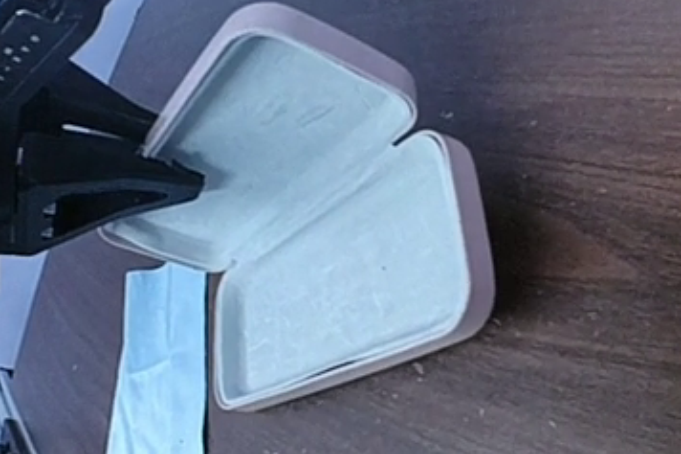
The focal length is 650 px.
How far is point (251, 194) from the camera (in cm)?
27.2
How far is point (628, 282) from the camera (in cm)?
17.9
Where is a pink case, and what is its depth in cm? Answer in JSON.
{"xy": [341, 227], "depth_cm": 26.2}
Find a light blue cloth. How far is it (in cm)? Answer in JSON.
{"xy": [157, 420], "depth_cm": 34.2}
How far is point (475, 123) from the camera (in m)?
0.245
